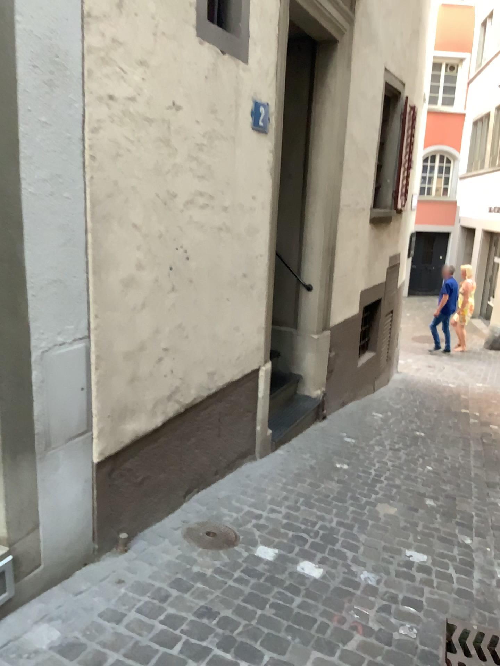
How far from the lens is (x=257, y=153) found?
3.34 meters

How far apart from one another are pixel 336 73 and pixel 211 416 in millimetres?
3036

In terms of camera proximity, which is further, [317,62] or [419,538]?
[317,62]

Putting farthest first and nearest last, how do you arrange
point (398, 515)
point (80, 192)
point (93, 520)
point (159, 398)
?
point (398, 515) > point (159, 398) > point (93, 520) > point (80, 192)

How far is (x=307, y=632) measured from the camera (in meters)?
2.11

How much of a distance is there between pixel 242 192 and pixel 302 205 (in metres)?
1.69

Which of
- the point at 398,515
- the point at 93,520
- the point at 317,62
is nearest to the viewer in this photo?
the point at 93,520

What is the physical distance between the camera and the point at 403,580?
255cm

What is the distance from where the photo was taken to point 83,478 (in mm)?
2289

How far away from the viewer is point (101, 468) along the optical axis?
2420mm

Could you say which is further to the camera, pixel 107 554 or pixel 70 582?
pixel 107 554

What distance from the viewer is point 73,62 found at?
6.32 ft

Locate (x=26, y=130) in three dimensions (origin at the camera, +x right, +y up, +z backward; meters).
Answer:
(-0.70, 0.62, -1.76)

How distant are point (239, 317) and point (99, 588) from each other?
68.7 inches

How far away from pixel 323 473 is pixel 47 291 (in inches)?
91.9

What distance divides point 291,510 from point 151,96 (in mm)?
2202

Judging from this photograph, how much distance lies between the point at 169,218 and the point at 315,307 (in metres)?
2.61

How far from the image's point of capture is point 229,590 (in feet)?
7.44

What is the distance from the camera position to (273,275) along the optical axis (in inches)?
194

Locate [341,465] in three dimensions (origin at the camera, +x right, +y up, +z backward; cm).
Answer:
(63, -96, -383)

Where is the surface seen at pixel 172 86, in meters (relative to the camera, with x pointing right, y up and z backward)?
(-0.34, 1.06, -2.45)

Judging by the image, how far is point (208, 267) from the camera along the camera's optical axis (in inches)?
118

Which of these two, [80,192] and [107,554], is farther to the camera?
[107,554]
